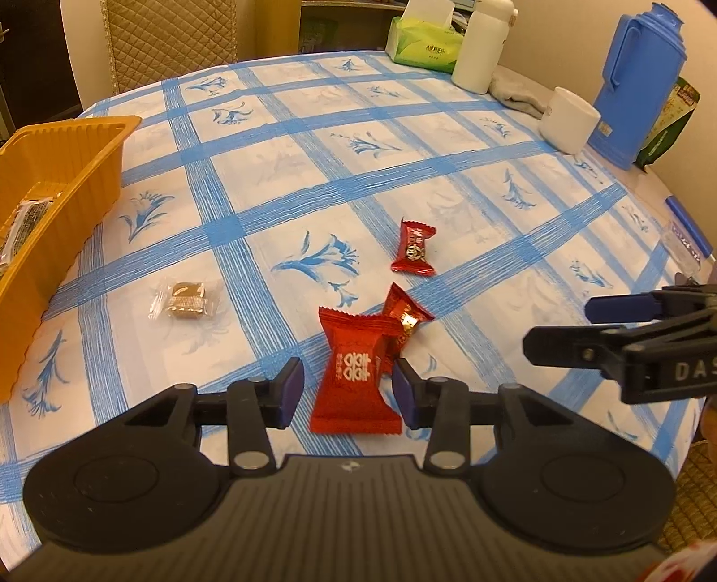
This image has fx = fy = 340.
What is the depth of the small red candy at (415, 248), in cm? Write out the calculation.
Physical size ≈ 3.7 cm
Endpoints: (412, 272), (420, 222)
Size in pixels = sqrt((420 - 412)^2 + (272 - 222)^2) = 51 px
Distance = focal length * physical size / size in pixels = 340 * 3.7 / 51 = 24.7 cm
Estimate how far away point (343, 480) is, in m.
0.055
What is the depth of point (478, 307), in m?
0.227
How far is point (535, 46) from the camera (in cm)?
92.4
